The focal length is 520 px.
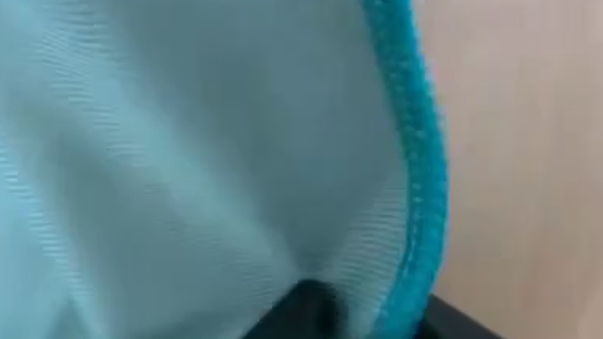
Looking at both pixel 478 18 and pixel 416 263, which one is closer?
pixel 416 263

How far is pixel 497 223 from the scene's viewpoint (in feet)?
0.389

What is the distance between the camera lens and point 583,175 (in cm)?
12.0

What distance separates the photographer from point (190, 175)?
0.111 meters

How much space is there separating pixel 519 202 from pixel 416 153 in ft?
0.098

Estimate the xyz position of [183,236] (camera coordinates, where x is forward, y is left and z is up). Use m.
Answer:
(0.110, 0.025, -0.015)

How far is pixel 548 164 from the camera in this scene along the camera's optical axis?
12.0cm

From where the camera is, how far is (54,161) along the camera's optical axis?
11.0cm

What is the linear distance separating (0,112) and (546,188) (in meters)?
0.123

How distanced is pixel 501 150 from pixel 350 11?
0.047 metres

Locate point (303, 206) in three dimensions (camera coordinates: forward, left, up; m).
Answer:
(0.111, 0.000, -0.008)

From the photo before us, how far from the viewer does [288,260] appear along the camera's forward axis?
109 millimetres

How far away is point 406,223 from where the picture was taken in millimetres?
103

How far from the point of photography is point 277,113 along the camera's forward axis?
4.45 inches

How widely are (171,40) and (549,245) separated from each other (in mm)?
97

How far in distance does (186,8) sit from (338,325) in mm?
74

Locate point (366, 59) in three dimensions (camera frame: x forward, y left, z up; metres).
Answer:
(0.114, -0.014, 0.023)

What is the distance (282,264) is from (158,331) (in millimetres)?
31

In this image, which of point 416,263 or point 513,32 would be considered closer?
point 416,263

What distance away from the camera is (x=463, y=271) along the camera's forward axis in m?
0.117
